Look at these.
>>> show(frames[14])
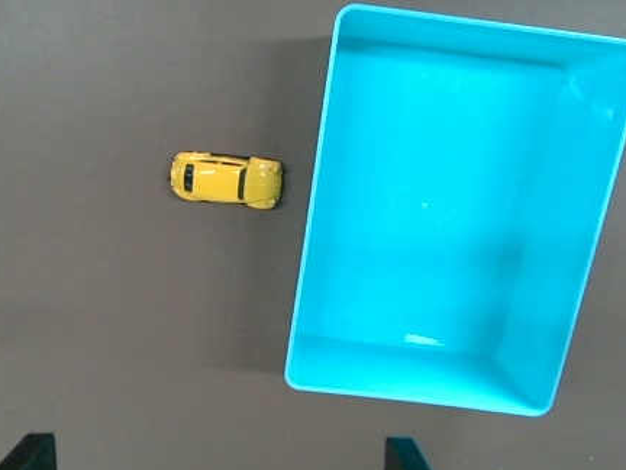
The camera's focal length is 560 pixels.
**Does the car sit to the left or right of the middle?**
left

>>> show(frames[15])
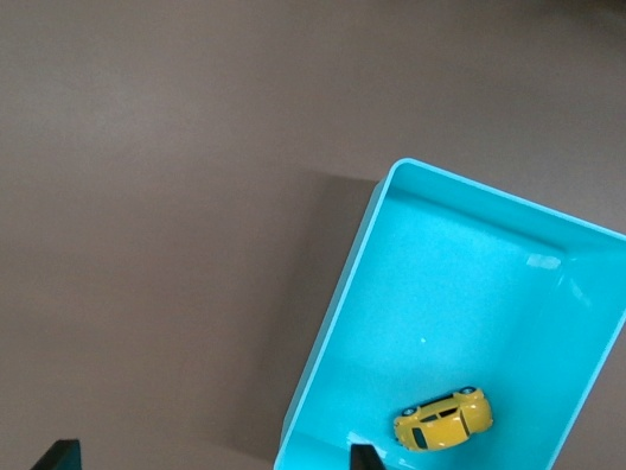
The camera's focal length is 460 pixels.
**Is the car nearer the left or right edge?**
right

